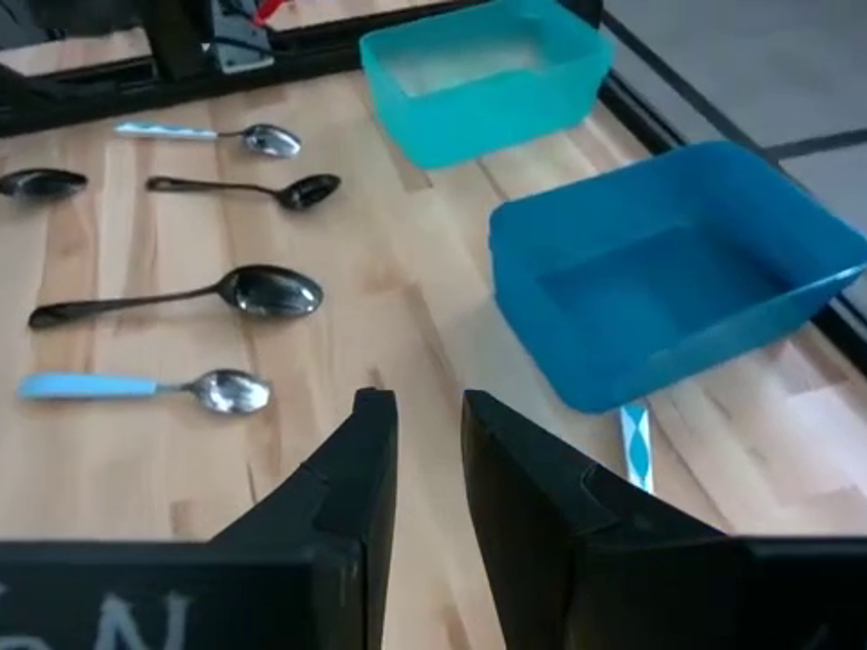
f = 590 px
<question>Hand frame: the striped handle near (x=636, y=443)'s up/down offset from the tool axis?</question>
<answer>Target offset 11.5 cm down.</answer>
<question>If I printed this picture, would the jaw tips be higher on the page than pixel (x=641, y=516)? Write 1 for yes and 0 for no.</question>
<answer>1.</answer>
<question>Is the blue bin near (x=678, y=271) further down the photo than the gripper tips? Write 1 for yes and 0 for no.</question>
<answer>0.</answer>
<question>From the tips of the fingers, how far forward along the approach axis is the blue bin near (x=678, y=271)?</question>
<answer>28.8 cm from the fingertips.</answer>
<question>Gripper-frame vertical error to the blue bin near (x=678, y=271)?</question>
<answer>You'd move 5.3 cm down.</answer>
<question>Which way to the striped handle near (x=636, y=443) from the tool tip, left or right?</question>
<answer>Right for the striped handle near (x=636, y=443).</answer>
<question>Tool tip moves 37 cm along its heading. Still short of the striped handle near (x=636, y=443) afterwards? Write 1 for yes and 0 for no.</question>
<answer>0</answer>
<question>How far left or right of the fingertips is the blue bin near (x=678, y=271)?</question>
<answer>Estimate: 18.8 cm to the right.</answer>
